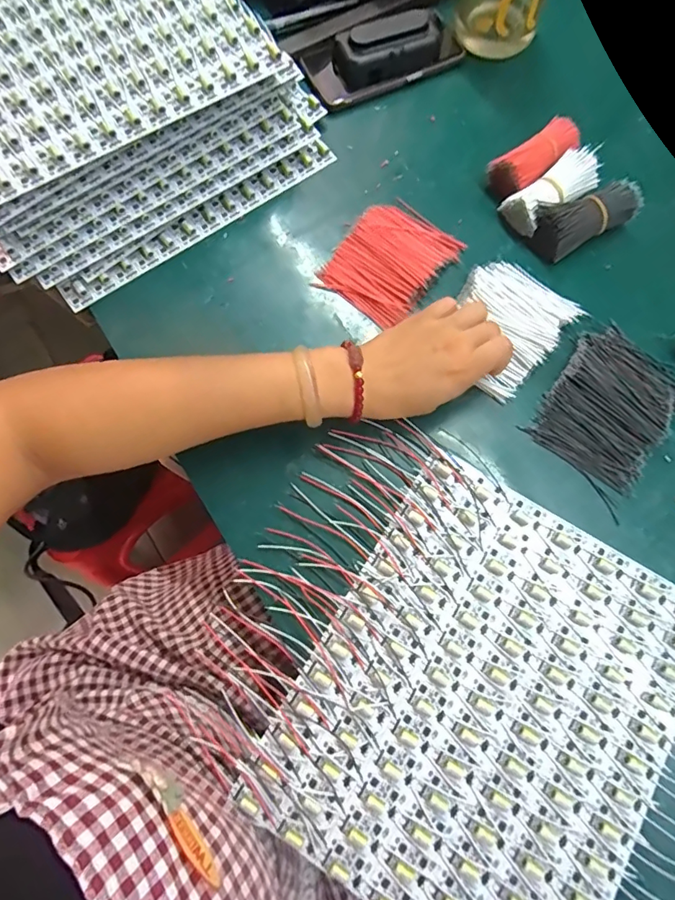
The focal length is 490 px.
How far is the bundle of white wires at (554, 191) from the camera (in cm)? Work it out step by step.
Opposite edges: (503, 219), (600, 145)
True size ≈ 11.4 cm
Apparent size = √((600 - 503)² + (219 - 145)²) = 122 px
Depth = focal length · true size / apparent size = 490 · 11.4 / 122 = 45.8 cm
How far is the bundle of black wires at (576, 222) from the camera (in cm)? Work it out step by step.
Opposite edges: (526, 247), (637, 185)
True size ≈ 11.6 cm
Apparent size = √((637 - 526)² + (247 - 185)²) = 127 px
Depth = focal length · true size / apparent size = 490 · 11.6 / 127 = 44.8 cm
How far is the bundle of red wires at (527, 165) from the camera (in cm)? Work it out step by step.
Opposite edges: (486, 189), (577, 127)
True size ≈ 10.5 cm
Apparent size = √((577 - 486)² + (189 - 127)²) = 110 px
Depth = focal length · true size / apparent size = 490 · 10.5 / 110 = 46.8 cm
